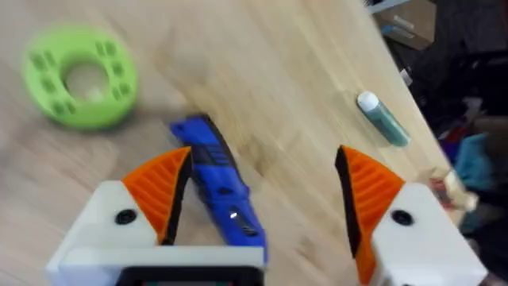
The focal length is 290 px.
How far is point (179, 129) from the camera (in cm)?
30.4
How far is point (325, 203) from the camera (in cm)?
45.8
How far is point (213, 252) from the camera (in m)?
0.098
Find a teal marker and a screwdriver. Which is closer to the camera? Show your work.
Teal marker: pixel (382, 119), depth: about 47.6 cm
Screwdriver: pixel (218, 187), depth: about 32.3 cm
Comparison: 32.3 < 47.6
Answer: screwdriver
